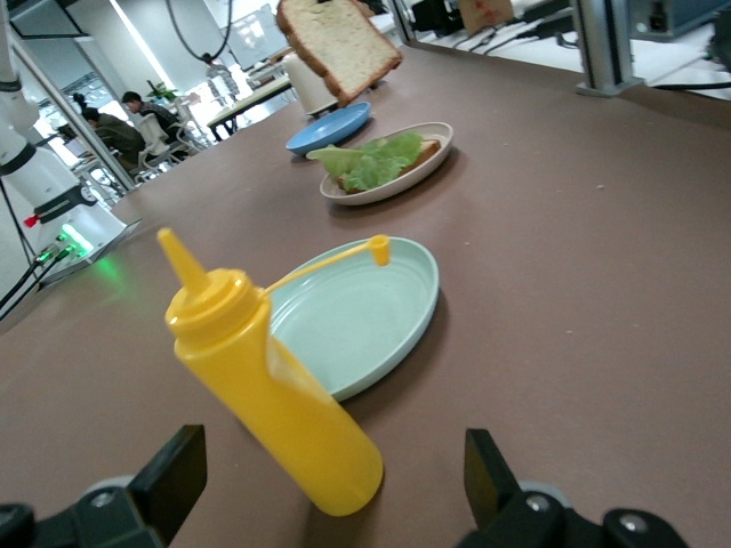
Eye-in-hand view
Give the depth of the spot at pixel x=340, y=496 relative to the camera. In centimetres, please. 23.3 centimetres or so.
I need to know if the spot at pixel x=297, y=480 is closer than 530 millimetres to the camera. Yes.
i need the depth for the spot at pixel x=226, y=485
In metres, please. I'd say 0.299 metres.
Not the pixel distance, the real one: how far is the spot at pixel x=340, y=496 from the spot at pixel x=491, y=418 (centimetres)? roughly 9.4 centimetres
